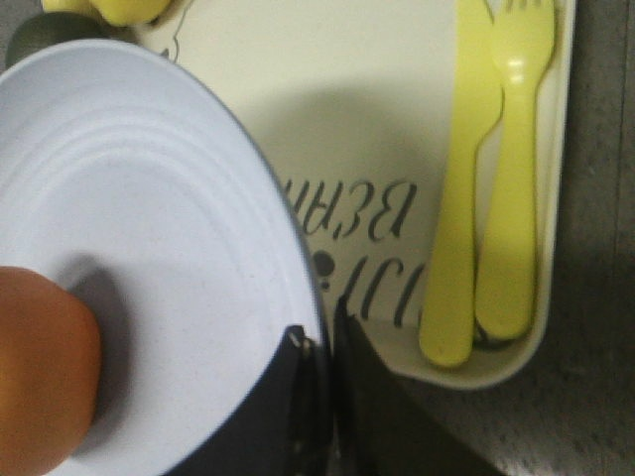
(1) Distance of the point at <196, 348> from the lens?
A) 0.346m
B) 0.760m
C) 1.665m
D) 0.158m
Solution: D) 0.158m
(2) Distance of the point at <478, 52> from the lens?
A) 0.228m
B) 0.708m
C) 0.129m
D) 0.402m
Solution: A) 0.228m
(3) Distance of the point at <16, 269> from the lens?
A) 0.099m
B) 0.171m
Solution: B) 0.171m
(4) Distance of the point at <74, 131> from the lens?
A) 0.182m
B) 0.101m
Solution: A) 0.182m
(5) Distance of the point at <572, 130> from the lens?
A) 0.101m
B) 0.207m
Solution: B) 0.207m
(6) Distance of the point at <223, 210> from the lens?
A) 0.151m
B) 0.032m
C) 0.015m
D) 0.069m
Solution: A) 0.151m
